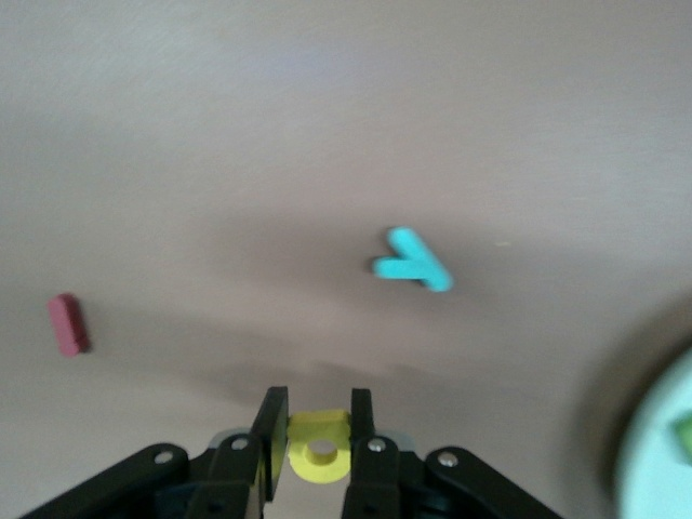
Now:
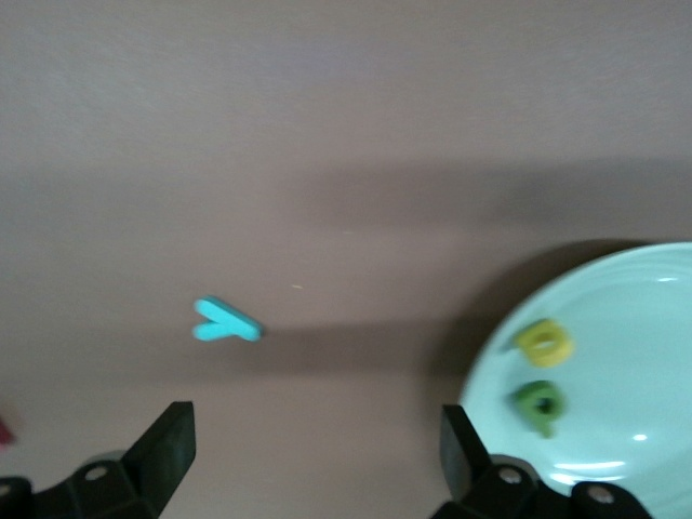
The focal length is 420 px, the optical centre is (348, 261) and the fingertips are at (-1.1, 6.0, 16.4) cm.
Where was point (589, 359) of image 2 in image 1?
out of view
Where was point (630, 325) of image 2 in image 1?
out of view
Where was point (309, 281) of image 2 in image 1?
[518, 241]
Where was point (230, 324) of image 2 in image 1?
[421, 264]
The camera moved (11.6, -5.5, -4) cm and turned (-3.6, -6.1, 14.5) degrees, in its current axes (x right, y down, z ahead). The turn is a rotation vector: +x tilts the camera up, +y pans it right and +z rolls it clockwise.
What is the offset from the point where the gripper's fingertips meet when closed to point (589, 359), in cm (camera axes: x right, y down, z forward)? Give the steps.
In image 1: out of view, so can't triangulate
Estimated depth: about 23.0 cm
Right of the camera: about 13.4 cm
Down from the camera: about 5.5 cm
Offset = (right, down, depth) - fingertips = (13.4, 5.5, 23.0) - (-1.1, 6.0, 16.4) = (14.5, -0.5, 6.6) cm
Between the fingers? no
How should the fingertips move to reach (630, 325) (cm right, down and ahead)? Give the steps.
In image 1: out of view, so can't triangulate
Estimated depth: about 22.5 cm
Right of the camera: about 15.3 cm
Down from the camera: about 3.5 cm
Offset = (right, down, depth) - fingertips = (15.3, 3.5, 22.5) - (-1.1, 6.0, 16.4) = (16.4, -2.5, 6.1) cm
Between the fingers? no
